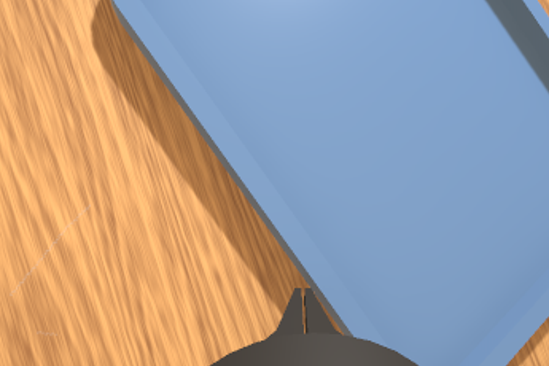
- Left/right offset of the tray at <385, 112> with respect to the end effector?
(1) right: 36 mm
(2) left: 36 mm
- 1
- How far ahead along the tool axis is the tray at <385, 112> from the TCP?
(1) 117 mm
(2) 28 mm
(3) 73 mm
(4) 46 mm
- 4
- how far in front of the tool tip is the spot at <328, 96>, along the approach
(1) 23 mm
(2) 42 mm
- 2
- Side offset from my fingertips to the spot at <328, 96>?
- right: 12 mm
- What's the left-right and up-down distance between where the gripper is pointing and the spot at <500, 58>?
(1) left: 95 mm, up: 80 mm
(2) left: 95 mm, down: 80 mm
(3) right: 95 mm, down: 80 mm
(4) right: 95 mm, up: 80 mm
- 4
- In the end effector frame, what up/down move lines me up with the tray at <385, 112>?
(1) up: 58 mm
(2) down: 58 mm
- 1
